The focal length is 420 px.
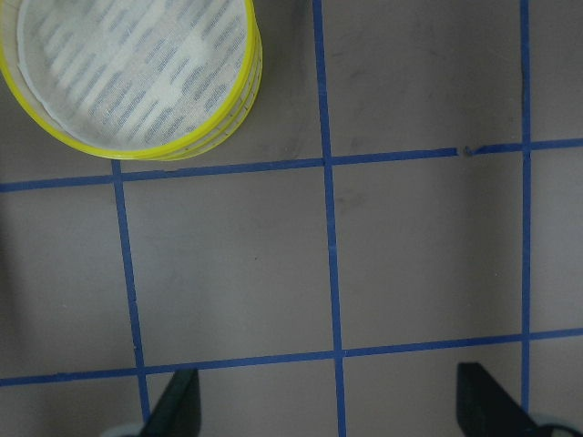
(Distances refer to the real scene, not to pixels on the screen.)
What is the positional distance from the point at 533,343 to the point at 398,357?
174mm

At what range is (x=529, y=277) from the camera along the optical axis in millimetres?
522

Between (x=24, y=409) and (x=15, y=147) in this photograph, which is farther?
(x=24, y=409)

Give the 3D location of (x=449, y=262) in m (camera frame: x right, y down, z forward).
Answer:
(0.187, 0.058, 0.516)

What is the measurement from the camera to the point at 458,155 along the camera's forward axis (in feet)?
1.635

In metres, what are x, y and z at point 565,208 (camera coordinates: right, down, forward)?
(0.327, -0.009, 0.512)

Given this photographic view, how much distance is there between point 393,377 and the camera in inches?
21.04

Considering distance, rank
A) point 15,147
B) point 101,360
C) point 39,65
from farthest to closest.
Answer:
point 101,360 > point 15,147 > point 39,65

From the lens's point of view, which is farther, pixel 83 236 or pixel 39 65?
pixel 83 236

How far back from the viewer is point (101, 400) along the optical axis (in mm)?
524

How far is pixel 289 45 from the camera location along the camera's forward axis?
18.68 inches

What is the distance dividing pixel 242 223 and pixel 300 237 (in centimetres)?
7.0

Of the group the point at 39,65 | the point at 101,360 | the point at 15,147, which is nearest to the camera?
the point at 39,65

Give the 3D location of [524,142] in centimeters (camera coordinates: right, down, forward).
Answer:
(27.0, -8.7, 49.9)

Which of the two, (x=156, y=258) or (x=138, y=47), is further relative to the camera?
(x=156, y=258)

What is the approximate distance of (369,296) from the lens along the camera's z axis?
518mm

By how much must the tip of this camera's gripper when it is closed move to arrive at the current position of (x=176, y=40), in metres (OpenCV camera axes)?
(-0.122, -0.222, 0.228)

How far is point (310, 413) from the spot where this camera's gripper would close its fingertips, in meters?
0.424

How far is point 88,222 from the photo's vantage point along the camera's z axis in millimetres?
493

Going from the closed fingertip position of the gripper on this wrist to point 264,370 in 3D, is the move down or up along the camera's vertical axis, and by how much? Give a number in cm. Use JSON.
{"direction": "down", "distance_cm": 13.4}

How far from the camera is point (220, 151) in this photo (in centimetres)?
48.8

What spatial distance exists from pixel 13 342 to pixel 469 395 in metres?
0.558

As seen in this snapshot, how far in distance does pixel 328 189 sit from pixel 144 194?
0.216 metres

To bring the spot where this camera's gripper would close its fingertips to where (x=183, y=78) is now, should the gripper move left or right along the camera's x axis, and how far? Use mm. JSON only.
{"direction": "left", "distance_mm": 117}

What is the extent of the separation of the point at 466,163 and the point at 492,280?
0.493ft

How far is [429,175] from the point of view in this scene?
1.642ft

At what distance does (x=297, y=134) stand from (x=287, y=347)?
0.261 metres
